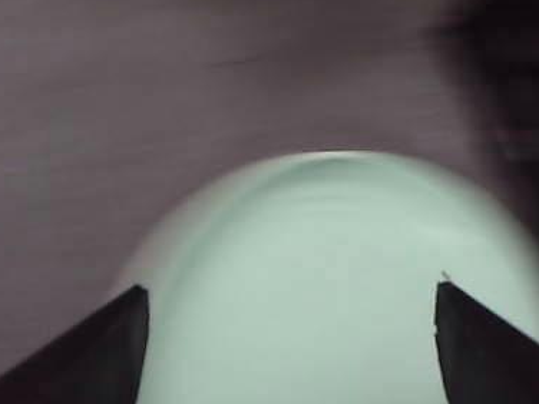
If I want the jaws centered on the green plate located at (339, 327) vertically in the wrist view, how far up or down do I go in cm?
10.6 centimetres down
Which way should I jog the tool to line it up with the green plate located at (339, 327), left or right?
right
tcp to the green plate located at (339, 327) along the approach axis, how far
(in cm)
approximately 13.6 centimetres
